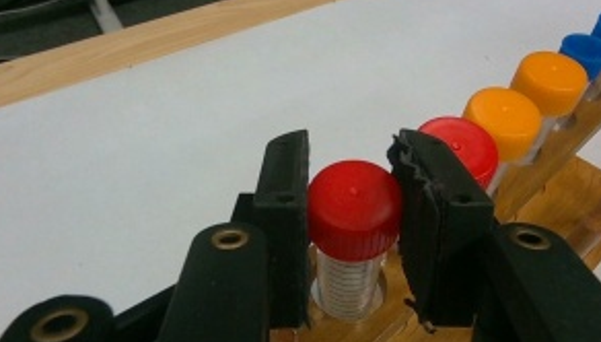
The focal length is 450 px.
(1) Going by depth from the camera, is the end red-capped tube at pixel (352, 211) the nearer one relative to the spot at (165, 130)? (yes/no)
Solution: yes
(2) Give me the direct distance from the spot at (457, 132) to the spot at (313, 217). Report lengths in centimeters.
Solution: Just about 4.1 centimeters.
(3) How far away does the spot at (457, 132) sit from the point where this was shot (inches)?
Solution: Maybe 4.1 inches.
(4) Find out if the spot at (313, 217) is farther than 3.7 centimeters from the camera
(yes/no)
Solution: yes
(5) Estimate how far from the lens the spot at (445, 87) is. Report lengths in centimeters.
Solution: 33.7 centimeters from the camera.
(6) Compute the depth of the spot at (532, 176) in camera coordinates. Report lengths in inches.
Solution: 6.3 inches, roughly.
